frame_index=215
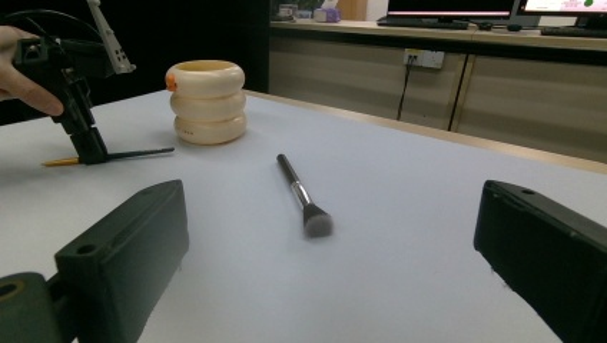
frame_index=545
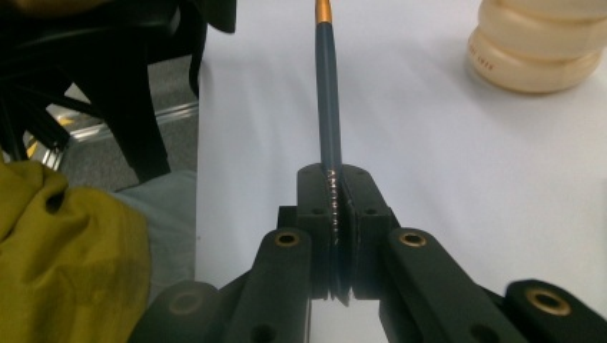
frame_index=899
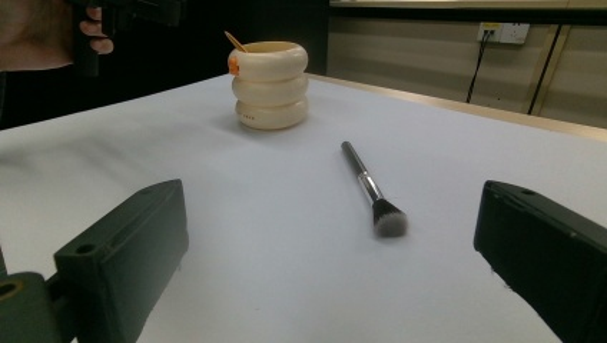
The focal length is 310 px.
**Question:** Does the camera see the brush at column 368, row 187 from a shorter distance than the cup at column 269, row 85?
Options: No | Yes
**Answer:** Yes

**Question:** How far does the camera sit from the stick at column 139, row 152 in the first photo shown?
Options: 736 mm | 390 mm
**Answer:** 390 mm

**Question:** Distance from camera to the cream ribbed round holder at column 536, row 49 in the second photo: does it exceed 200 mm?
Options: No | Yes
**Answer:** Yes

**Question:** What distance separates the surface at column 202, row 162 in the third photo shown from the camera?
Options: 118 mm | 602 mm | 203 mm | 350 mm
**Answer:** 350 mm

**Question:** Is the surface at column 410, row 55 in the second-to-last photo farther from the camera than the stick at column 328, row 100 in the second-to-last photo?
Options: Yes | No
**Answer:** Yes

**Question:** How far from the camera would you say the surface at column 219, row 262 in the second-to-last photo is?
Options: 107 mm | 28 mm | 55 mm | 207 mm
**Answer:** 207 mm

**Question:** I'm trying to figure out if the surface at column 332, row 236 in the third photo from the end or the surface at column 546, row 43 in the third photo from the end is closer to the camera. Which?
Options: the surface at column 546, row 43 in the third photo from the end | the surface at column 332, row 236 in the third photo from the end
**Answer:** the surface at column 332, row 236 in the third photo from the end

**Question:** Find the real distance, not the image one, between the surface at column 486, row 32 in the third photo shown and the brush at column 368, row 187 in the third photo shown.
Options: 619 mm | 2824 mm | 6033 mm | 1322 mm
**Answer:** 1322 mm

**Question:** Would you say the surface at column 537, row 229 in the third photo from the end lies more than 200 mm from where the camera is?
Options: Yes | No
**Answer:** No

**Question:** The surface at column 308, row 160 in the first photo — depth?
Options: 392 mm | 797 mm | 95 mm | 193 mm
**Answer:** 392 mm

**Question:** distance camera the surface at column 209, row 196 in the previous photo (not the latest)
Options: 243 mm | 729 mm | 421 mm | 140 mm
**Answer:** 243 mm

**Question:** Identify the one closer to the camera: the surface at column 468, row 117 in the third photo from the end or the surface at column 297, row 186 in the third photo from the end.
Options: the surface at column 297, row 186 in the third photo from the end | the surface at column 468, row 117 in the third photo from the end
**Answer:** the surface at column 297, row 186 in the third photo from the end

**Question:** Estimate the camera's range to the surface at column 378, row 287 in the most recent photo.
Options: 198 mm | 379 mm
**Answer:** 198 mm

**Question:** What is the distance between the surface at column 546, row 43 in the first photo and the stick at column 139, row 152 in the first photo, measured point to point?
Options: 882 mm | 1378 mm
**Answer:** 1378 mm

